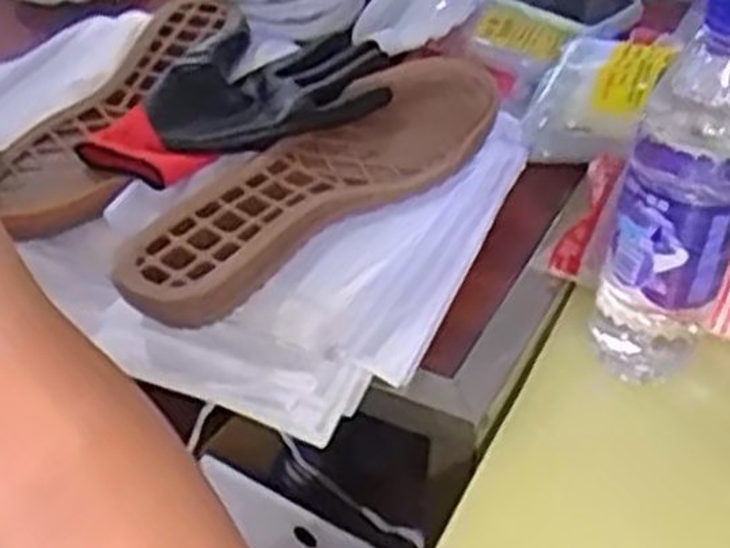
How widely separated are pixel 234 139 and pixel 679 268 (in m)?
0.30

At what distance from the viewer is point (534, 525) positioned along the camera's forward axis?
57.2 cm

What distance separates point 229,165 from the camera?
689 mm

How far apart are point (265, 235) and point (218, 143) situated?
10.9 centimetres

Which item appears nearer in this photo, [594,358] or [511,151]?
[594,358]

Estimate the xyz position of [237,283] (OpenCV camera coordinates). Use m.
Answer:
(-0.070, 0.005, 0.593)

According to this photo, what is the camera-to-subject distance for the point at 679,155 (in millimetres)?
535

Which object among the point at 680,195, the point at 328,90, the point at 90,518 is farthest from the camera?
the point at 328,90

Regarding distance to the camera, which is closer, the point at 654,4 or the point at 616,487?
the point at 616,487

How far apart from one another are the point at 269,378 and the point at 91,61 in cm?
38.2

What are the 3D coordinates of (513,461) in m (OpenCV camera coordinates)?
(0.082, 0.104, 0.599)

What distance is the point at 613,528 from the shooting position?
568 mm

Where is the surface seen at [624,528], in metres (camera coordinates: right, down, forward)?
(0.136, 0.133, 0.567)

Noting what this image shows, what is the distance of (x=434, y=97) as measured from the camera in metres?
0.74

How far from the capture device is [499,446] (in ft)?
1.99

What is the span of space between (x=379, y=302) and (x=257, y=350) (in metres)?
0.08

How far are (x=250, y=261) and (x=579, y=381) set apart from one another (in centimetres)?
20.0

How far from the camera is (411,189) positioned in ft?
2.24

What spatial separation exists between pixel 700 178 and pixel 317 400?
229 mm

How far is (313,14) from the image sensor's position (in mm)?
866

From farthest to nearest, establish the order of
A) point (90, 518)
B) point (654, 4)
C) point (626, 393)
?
1. point (654, 4)
2. point (626, 393)
3. point (90, 518)

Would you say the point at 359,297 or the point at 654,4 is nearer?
the point at 359,297

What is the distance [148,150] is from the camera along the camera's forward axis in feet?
2.21
